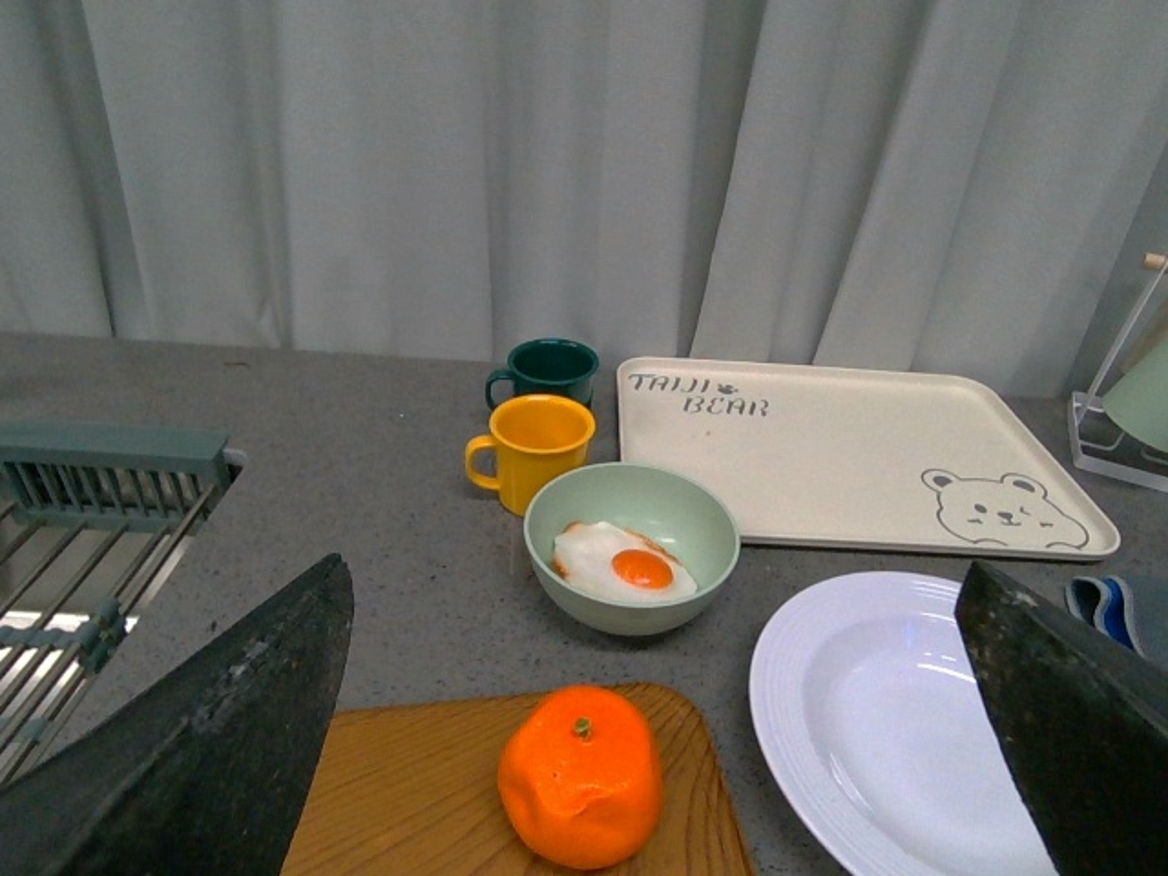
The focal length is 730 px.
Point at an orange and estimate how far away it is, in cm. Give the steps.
Position in the image: (581, 776)
Edge pixels: (499, 777), (663, 777)
Apparent size = 663 - 499 = 164 px
Physical size: about 7.1 cm
Depth = focal length * physical size / apparent size = 730 * 7.1 / 164 = 31.6 cm
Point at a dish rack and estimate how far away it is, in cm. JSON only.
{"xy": [92, 530], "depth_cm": 59.7}
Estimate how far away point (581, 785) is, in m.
0.298
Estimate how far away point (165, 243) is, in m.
0.686
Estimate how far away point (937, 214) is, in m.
0.639
